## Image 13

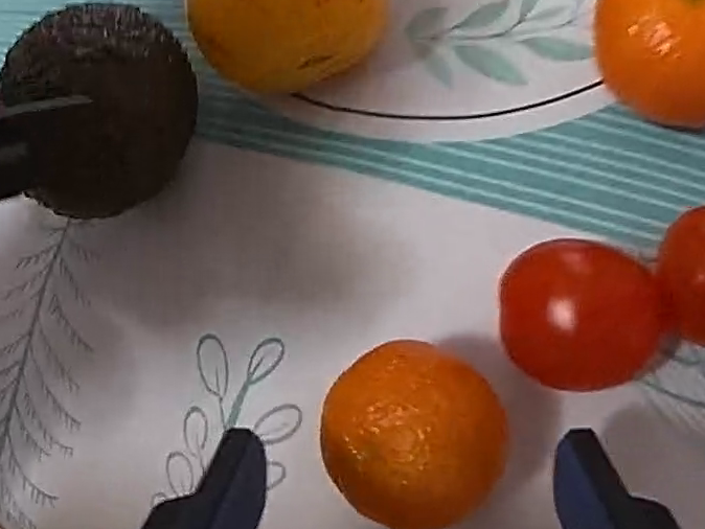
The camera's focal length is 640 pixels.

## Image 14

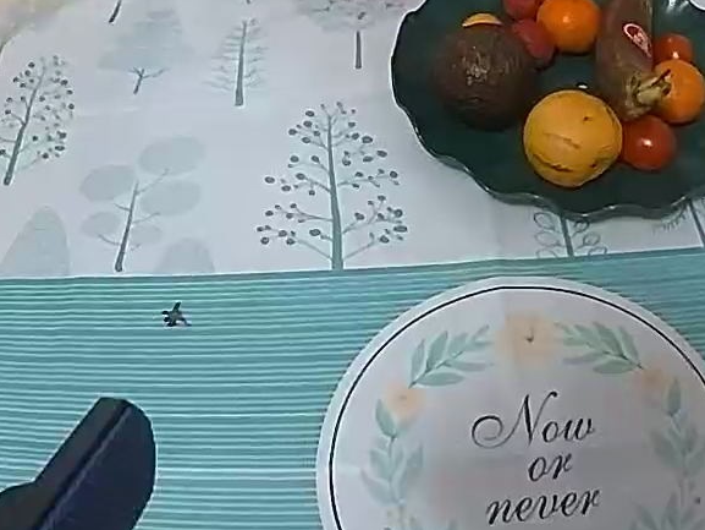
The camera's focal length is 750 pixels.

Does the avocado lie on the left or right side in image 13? left
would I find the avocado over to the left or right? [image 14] right
